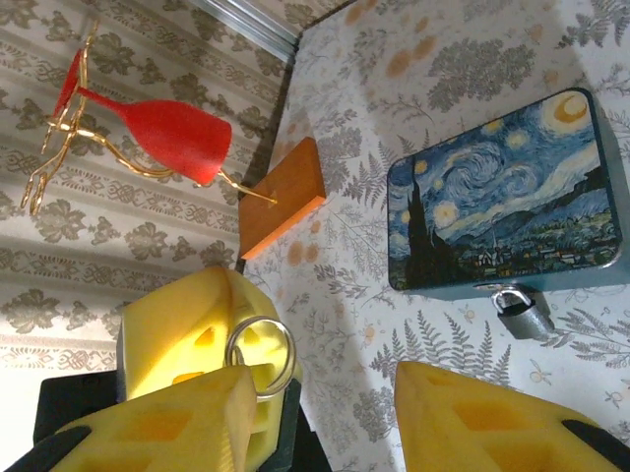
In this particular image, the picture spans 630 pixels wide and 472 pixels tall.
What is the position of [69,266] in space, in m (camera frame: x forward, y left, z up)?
(0.604, 0.394, -0.050)

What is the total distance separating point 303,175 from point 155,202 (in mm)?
281

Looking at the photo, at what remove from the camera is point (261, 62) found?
31.17 inches

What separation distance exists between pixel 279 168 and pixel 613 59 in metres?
0.463

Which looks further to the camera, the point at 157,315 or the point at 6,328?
the point at 6,328

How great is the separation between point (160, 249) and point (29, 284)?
0.653ft

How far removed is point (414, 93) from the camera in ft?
1.582

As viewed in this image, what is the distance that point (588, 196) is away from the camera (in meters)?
0.240

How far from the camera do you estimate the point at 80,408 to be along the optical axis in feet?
0.456

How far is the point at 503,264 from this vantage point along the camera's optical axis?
0.271m

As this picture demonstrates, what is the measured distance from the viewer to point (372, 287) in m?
0.458

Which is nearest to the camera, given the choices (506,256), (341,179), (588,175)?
(588,175)

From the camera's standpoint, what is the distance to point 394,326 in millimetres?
421

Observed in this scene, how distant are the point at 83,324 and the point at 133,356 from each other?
62.6 cm

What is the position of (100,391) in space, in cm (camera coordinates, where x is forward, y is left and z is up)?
(14.5, 8.3, -6.0)

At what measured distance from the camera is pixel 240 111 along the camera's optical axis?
30.31 inches

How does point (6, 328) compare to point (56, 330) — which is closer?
point (6, 328)

